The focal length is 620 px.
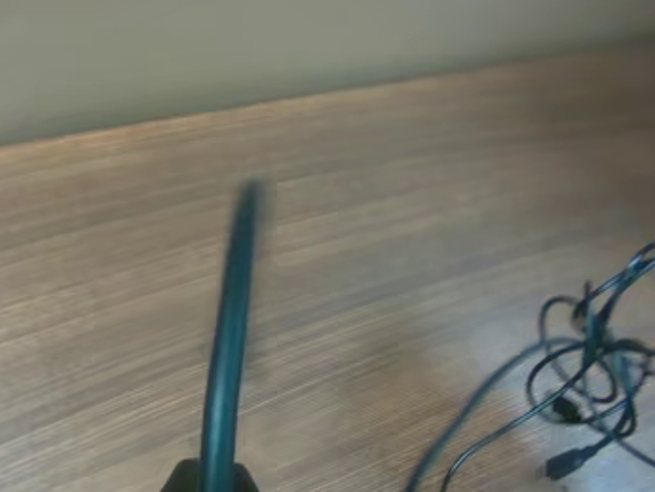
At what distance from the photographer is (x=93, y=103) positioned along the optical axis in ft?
1.68

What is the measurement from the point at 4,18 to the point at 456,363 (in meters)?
0.43

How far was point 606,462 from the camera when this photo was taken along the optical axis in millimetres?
514

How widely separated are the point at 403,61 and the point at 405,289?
283 millimetres

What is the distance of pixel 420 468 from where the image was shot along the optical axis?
0.45m

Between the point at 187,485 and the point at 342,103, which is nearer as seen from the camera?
the point at 187,485

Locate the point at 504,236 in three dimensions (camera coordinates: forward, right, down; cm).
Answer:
(61.5, 16.1, -0.8)

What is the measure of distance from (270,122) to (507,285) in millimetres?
263

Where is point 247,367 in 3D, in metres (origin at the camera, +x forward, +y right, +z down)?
(0.448, -0.060, 0.090)

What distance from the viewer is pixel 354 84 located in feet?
2.23

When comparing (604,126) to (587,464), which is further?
(604,126)

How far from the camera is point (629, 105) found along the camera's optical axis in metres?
0.81

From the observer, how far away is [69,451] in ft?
1.22

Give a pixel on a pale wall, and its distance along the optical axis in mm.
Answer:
[84, 25], 445 mm

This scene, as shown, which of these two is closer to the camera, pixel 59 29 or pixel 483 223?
pixel 59 29

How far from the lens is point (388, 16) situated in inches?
24.49

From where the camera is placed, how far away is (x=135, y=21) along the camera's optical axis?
46.9 cm

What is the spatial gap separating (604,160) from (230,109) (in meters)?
0.42
